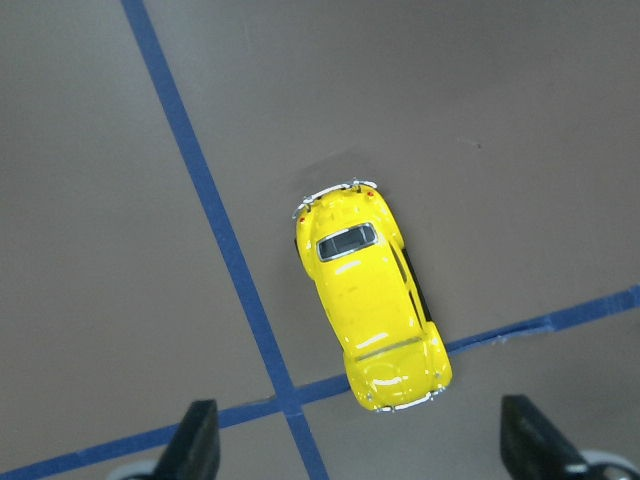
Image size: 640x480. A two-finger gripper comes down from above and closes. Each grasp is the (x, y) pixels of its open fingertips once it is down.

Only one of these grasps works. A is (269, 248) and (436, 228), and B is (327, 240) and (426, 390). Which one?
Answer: A

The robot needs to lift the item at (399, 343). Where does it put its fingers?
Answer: [[309, 311], [433, 267]]

